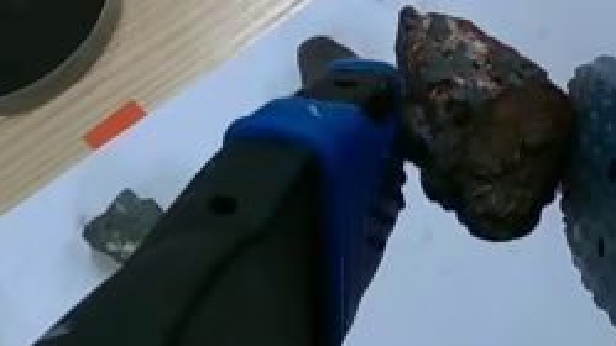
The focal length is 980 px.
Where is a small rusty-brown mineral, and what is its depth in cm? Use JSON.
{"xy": [483, 122], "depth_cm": 13.9}
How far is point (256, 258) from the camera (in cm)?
10.1
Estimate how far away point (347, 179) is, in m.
0.12
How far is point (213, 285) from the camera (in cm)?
9.2
